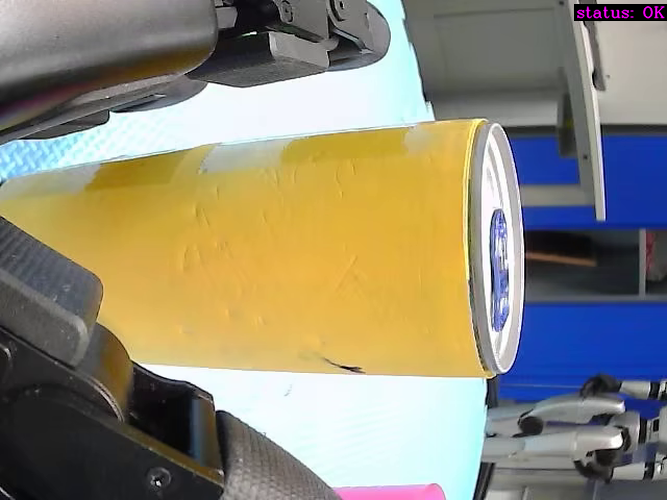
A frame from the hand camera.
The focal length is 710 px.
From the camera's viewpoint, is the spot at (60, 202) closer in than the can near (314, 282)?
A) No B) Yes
A)
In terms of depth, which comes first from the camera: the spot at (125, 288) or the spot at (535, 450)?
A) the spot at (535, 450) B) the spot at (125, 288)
B)
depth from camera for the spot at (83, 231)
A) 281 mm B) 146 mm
B)
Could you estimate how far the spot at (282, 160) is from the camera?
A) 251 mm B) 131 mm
B)
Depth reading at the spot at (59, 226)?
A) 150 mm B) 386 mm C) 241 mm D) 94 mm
A)
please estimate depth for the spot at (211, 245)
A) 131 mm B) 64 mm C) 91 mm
A)
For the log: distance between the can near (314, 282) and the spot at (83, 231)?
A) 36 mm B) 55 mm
B)
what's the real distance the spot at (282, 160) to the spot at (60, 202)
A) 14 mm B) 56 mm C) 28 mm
B)
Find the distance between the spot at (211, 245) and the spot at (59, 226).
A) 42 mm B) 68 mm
A)
